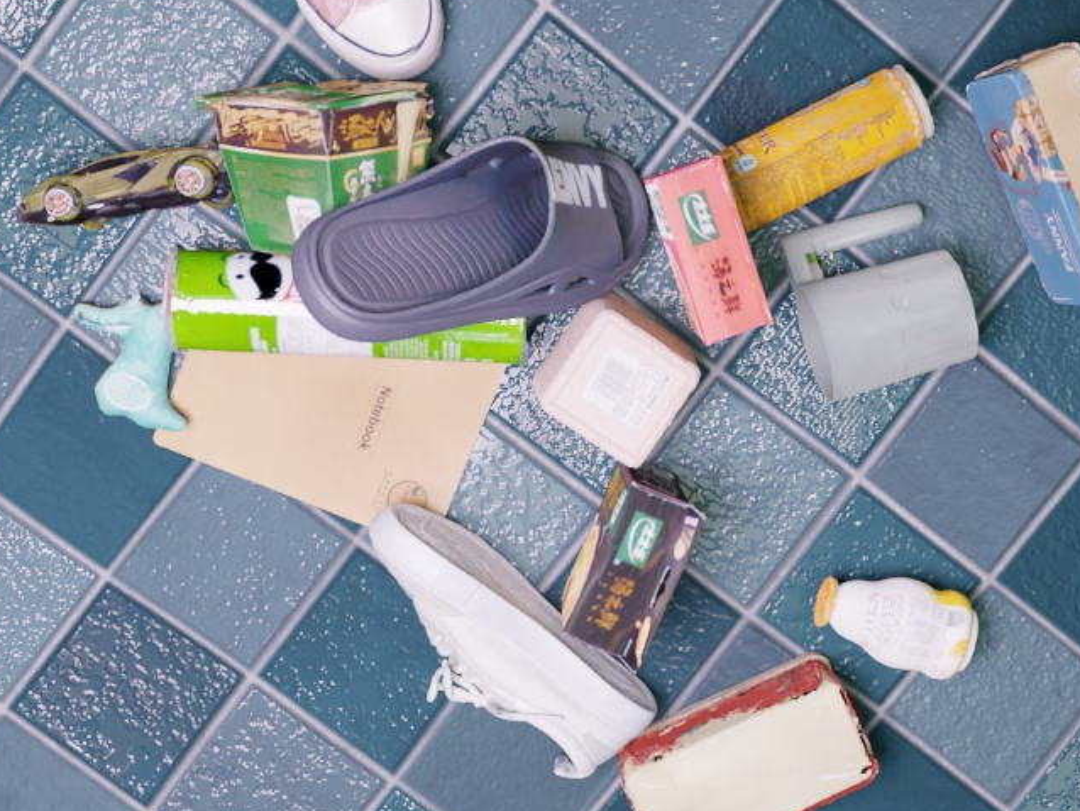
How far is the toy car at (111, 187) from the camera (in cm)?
102.4
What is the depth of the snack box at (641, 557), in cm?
104.1
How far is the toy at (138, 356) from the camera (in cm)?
105.9
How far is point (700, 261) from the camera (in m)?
1.00
